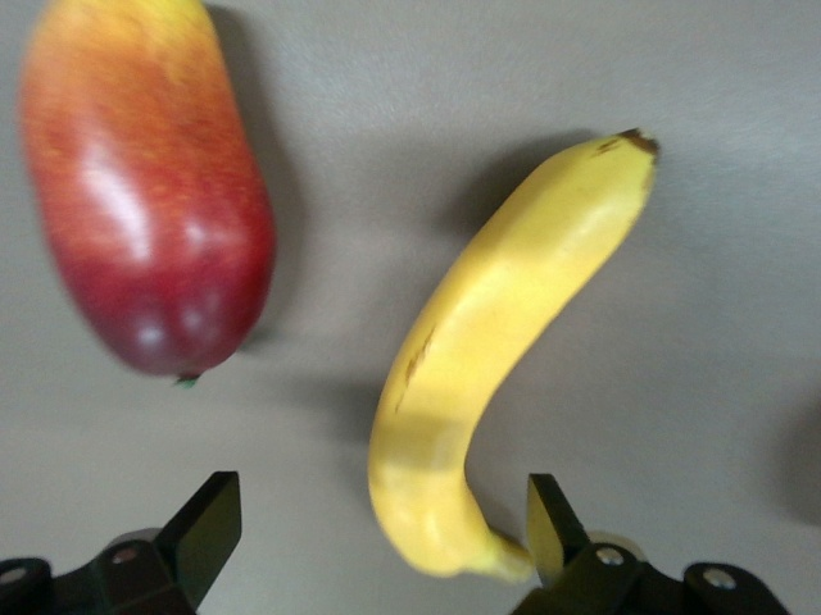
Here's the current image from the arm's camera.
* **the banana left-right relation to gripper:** right
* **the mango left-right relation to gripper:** left
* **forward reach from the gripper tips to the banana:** 5 millimeters
